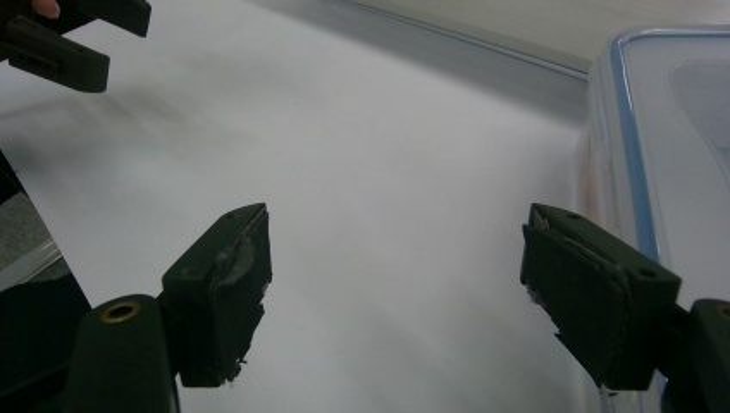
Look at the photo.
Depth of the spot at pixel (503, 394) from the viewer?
15.3 cm

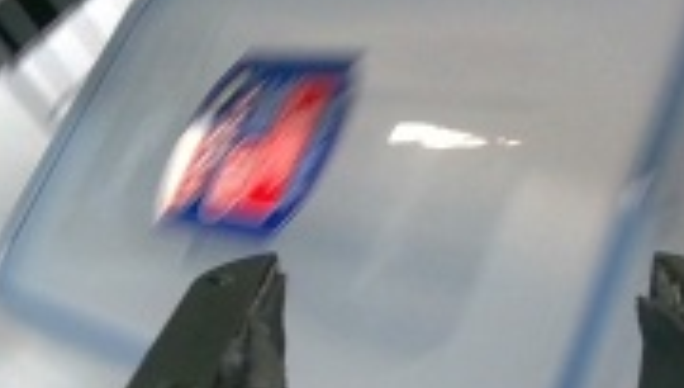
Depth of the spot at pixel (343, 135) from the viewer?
21.3 cm

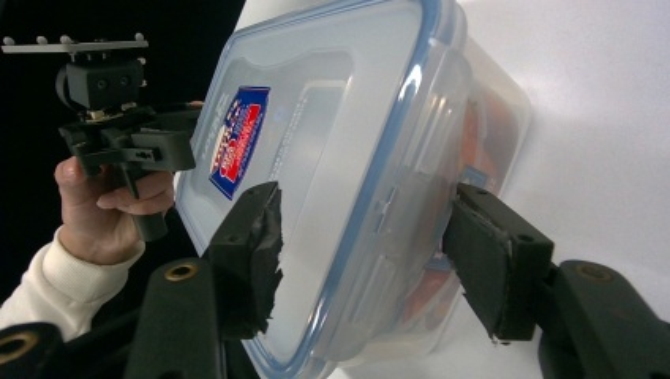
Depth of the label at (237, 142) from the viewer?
16.0 cm

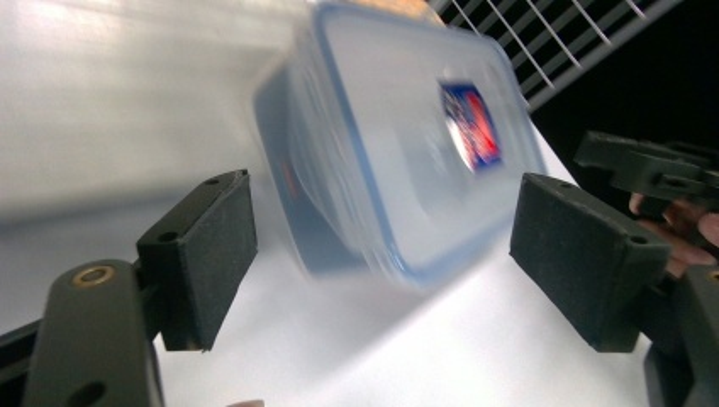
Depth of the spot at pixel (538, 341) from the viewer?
28.7 cm

